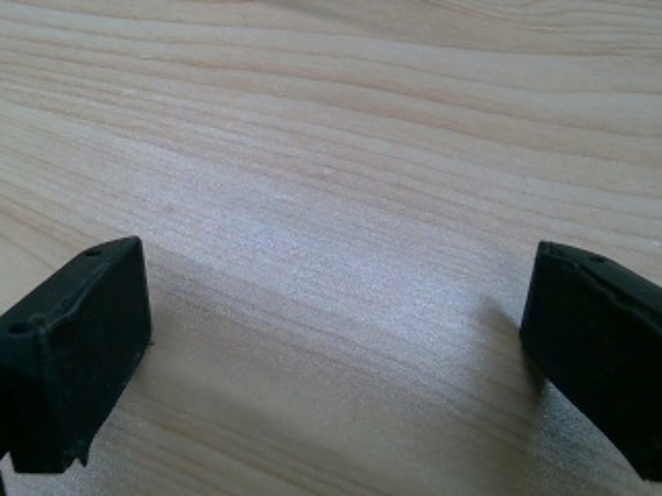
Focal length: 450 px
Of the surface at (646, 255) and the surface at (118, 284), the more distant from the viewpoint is the surface at (646, 255).
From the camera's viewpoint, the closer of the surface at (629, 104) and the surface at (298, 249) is the surface at (298, 249).
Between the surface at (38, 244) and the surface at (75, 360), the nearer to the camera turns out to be the surface at (75, 360).
